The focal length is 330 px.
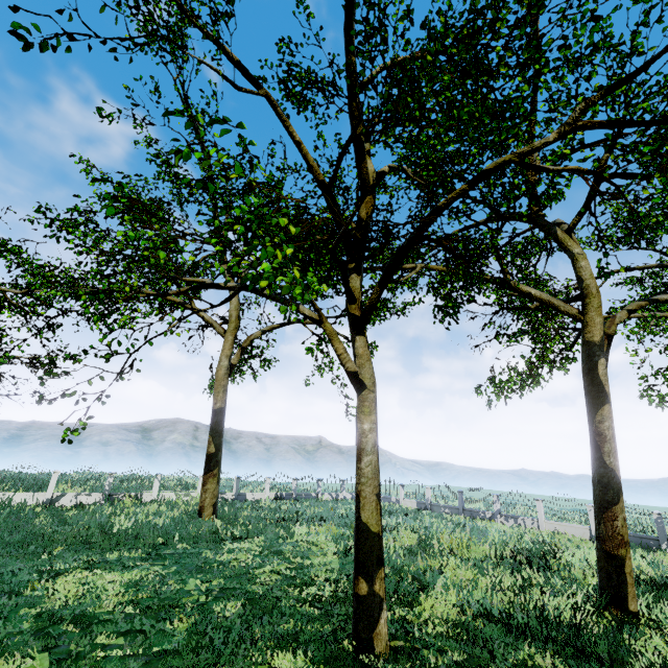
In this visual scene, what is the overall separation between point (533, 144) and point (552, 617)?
1278 cm

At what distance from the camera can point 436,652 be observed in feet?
24.4

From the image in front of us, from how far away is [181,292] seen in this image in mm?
10812

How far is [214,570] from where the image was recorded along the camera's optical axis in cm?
1145

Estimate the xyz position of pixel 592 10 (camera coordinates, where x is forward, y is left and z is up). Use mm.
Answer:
(5930, -4586, 5735)

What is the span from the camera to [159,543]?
1487 centimetres

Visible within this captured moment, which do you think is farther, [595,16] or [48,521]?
[48,521]

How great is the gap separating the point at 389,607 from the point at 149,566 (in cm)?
851

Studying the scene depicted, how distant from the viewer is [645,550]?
62.7 feet

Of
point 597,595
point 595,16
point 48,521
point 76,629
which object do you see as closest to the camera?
point 595,16

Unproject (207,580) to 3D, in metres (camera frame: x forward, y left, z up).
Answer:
(10.89, 4.14, -8.05)

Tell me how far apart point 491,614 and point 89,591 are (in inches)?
428

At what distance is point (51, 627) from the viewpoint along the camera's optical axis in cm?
749

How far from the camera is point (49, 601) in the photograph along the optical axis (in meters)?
8.74

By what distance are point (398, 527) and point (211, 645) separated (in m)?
15.8

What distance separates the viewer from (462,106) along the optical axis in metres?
7.77

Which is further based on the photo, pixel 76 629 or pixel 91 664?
pixel 76 629

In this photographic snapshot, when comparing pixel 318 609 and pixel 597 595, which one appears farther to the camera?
pixel 597 595

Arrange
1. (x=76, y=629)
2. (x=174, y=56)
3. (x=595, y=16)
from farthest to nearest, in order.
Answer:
1. (x=174, y=56)
2. (x=76, y=629)
3. (x=595, y=16)

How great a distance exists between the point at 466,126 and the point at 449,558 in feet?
53.3

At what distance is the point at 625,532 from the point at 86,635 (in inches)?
583

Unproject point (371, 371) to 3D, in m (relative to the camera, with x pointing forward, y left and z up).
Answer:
(10.09, -1.12, -1.12)

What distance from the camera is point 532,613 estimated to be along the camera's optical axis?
9305 mm
